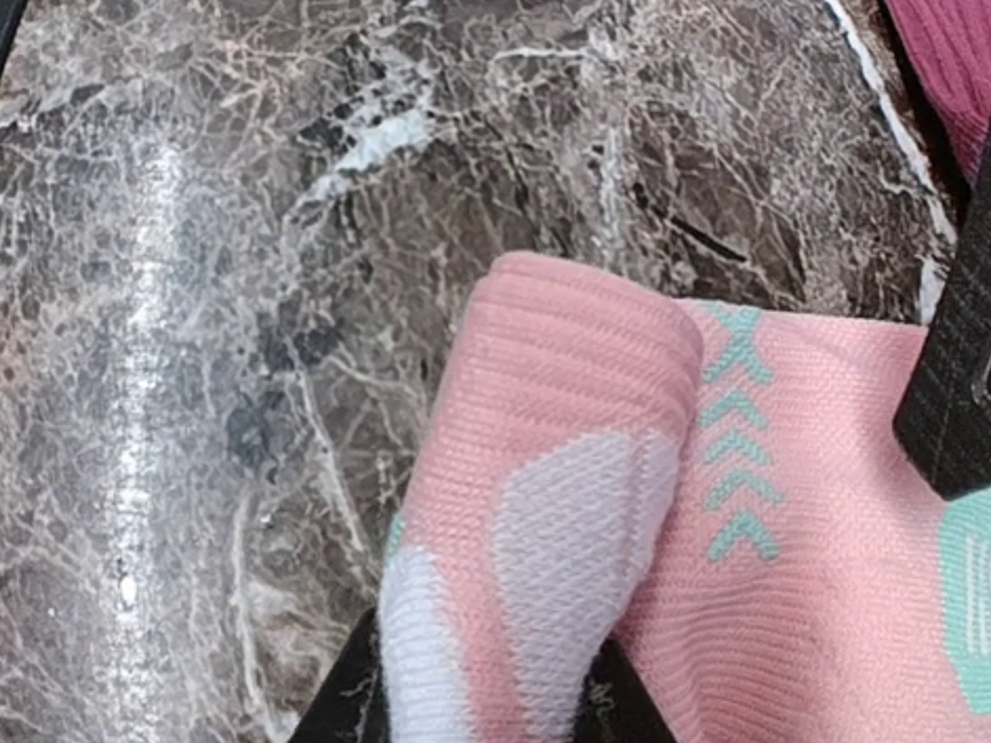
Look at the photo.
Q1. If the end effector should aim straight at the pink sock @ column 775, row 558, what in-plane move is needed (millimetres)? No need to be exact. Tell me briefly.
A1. Correction is 42 millimeters to the right and 10 millimeters up.

